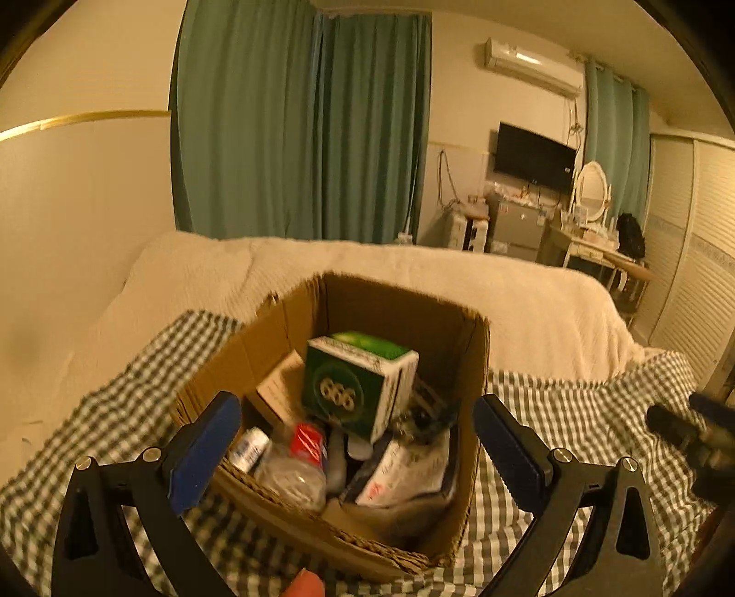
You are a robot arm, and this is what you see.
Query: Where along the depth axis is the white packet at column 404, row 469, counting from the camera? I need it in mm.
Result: 212
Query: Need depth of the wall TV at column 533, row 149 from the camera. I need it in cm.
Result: 163.7
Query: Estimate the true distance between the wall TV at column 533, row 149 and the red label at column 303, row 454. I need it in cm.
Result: 246.6
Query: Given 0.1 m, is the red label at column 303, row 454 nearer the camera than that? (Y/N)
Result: N.
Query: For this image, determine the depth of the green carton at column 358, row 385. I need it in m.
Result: 0.245
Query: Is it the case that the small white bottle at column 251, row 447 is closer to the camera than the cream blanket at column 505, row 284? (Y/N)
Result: Y.
